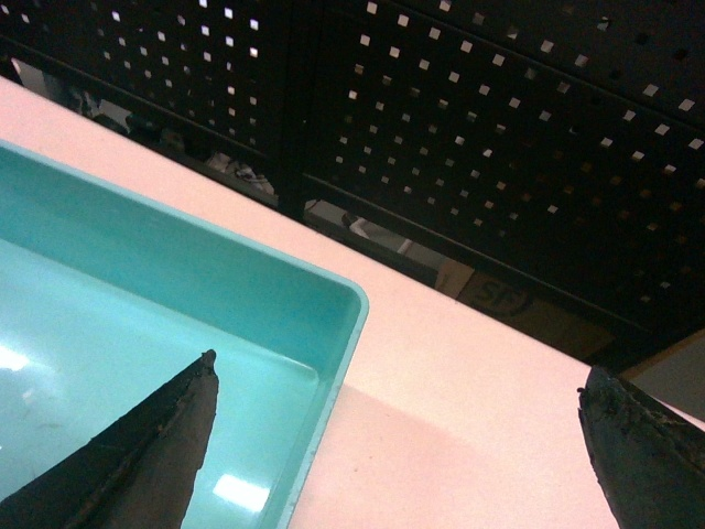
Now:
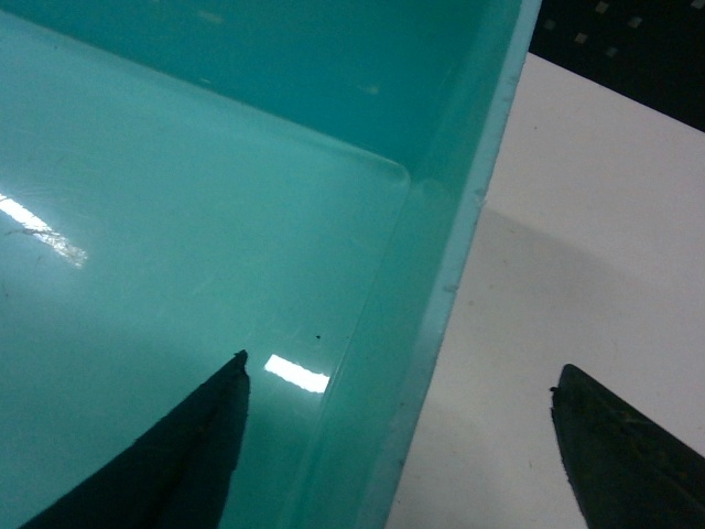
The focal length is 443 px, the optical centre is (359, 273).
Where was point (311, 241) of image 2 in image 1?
[249, 427]
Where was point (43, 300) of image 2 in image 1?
hidden
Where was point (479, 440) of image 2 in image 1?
out of view
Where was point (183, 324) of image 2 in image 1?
hidden
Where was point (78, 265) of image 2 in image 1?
hidden
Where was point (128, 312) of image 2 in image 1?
hidden
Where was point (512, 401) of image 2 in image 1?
out of view
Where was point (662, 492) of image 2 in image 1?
on the gripper
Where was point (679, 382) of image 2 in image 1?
out of view
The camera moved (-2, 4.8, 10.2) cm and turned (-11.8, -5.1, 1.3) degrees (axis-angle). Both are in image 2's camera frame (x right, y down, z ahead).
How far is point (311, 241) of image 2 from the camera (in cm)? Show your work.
Match in image 1: (249, 427)
Lens distortion: small
With the camera's turn undone = (249, 427) rotated by (11.8, 5.1, -1.3) degrees = (297, 330)
Parallax in y = 330 - 241 = 89 px
Pixels from centre = 330 - 273 = 57 px
Depth = (focal length * move down - pixels from centre * move ahead) / parallax = (443 * 4.8 - 57 * 10.2) / 89 = (2126.4 - 581.4) / 89 = 1545 / 89 = 17.4 cm
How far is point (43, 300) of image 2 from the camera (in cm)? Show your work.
Match in image 1: hidden, so can't triangulate
Depth by eye ~ 15.6 cm
